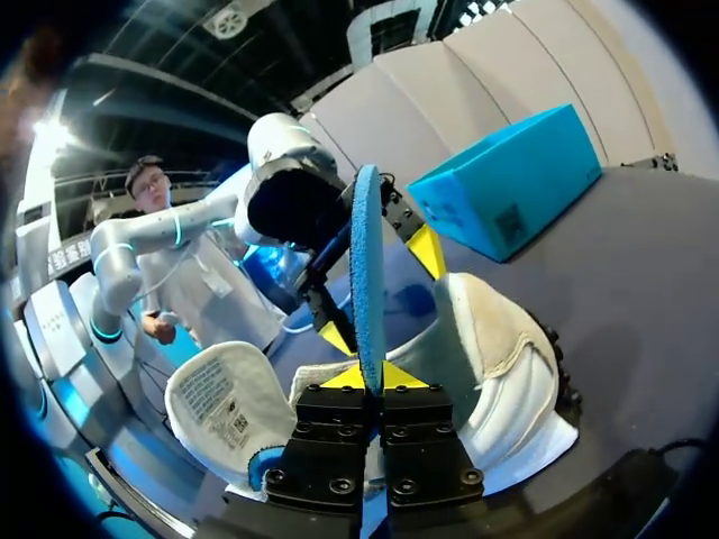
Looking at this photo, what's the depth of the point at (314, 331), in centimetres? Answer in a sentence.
From the lens, the point at (314, 331) is about 58.5 centimetres away.
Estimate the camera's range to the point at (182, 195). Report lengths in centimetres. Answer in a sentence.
The estimated depth of the point at (182, 195) from the camera is 430.8 centimetres.
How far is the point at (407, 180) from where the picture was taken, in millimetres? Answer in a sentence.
From the lens, the point at (407, 180) is about 1668 millimetres away.
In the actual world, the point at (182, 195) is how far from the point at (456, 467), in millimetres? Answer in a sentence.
The straight-line distance between the point at (182, 195) and the point at (456, 467) is 6892 millimetres.
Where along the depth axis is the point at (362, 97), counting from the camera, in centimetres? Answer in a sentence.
Relative to the camera, the point at (362, 97) sits at a depth of 143.2 centimetres.
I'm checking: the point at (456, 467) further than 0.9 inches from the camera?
Yes
